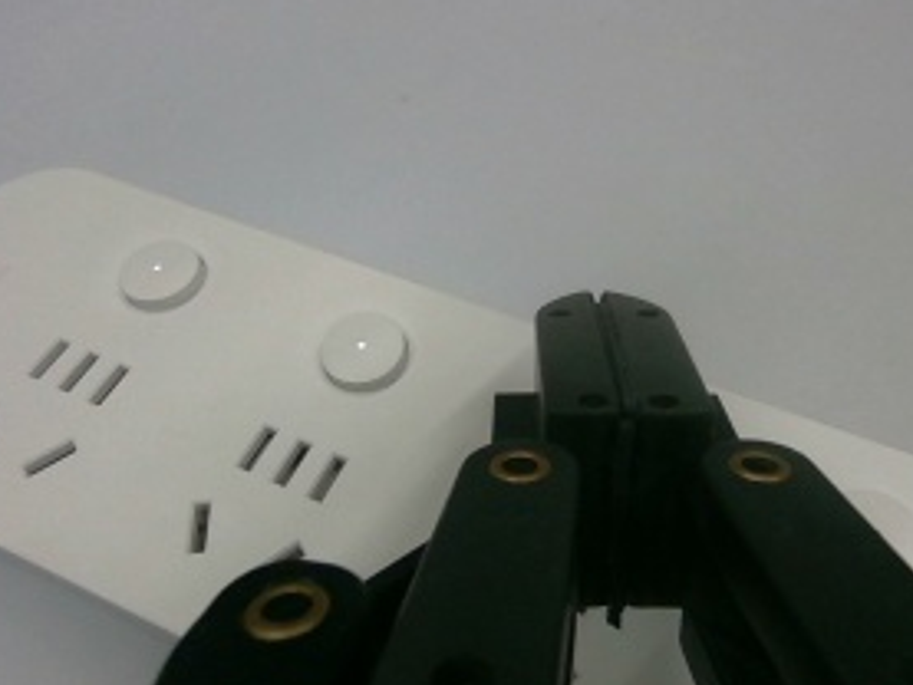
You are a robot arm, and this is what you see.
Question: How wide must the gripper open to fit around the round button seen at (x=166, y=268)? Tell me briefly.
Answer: Measured across, the round button seen at (x=166, y=268) comes to 1.4 cm.

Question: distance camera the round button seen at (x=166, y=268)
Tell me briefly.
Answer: The camera sees the round button seen at (x=166, y=268) at a depth of 13.0 cm.

